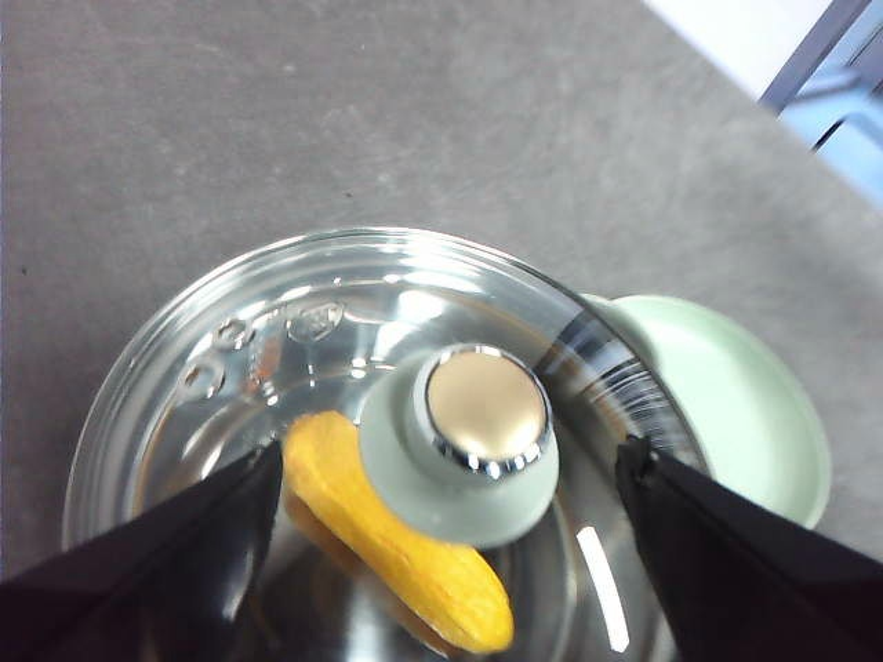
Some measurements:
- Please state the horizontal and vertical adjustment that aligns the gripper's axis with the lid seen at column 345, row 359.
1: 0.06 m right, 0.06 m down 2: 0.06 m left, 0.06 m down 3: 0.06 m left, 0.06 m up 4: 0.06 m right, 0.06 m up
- 2
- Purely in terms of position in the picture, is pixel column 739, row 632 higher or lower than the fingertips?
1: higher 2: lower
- 2
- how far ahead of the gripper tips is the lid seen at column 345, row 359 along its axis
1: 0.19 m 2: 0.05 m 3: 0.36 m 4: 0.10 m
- 1
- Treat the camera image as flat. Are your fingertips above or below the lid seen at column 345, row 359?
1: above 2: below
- 2
